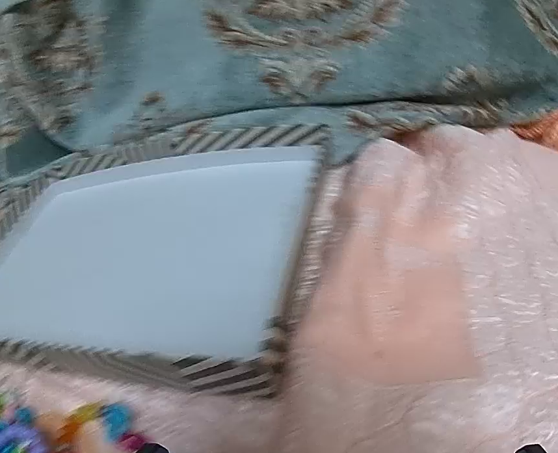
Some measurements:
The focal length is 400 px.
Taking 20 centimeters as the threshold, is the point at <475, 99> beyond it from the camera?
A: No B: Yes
B: Yes
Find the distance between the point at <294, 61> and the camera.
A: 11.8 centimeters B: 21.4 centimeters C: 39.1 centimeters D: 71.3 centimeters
C: 39.1 centimeters
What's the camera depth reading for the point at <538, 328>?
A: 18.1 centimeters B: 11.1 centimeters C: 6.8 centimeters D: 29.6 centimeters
A: 18.1 centimeters
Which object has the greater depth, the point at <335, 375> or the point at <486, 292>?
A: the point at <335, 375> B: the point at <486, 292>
B: the point at <486, 292>
